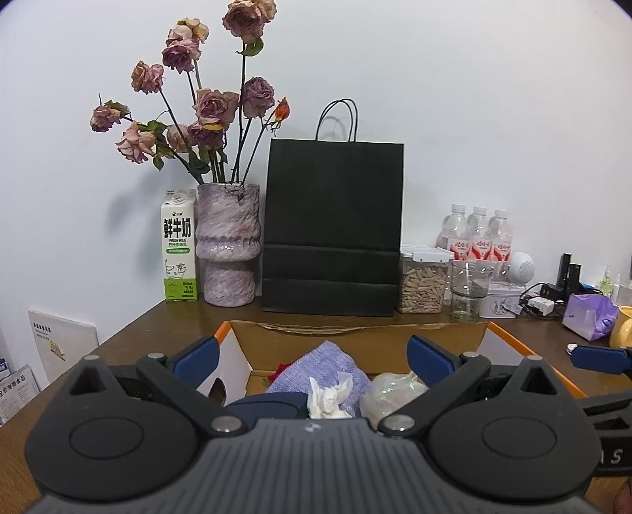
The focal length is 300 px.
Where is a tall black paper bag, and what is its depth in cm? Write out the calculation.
Pixel: (334, 225)
Edge pixels: (329, 314), (335, 141)
Size in the image = √((335 - 329)² + (314 - 141)²) = 173 px
True size ≈ 32.9 cm
Distance from the camera = focal length · true size / size in the image = 300 · 32.9 / 173 = 57.1 cm
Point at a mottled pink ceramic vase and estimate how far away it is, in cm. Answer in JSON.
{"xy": [228, 245], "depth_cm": 54.0}
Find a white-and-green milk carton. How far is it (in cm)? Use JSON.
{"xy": [180, 245], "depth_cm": 56.9}
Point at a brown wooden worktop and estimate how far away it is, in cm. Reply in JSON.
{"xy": [166, 316], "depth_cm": 50.3}
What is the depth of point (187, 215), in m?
0.562
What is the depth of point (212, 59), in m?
0.569
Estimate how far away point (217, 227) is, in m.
0.530
